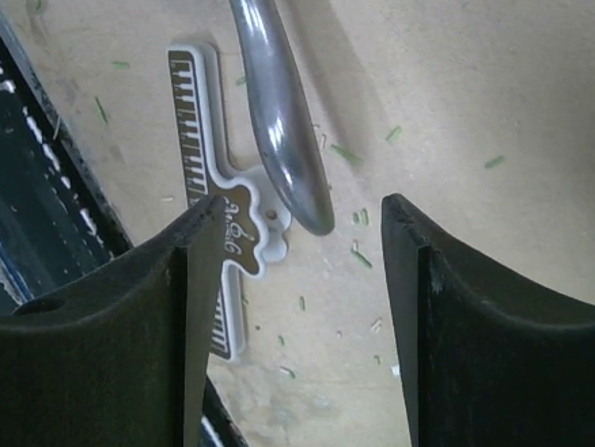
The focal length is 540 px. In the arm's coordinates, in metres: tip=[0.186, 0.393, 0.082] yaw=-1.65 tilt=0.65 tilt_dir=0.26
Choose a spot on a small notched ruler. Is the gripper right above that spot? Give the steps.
Small notched ruler: at (257, 215)
Where the gripper would land: (347, 140)
Error right in the picture ≈ -0.033 m
Error up in the picture ≈ -0.029 m
Picture right, in the arm's axes = (cos(yaw), sin(yaw)) = (cos(-1.65), sin(-1.65)) = (-0.079, -0.997)
Picture up, in the arm's axes = (-sin(yaw), cos(yaw)) = (0.997, -0.079)
Move = error right × picture right + error up × picture up = -0.033 × (-0.079, -0.997) + (-0.029) × (0.997, -0.079) = (-0.026, 0.035) m
Goal = tip + move = (0.186, 0.393) + (-0.026, 0.035) = (0.160, 0.428) m
Distance to move = √((-0.026)² + 0.035²) = 0.044 m
Lined up (within 0.02 m)? 0.044 ≥ 0.02, so no
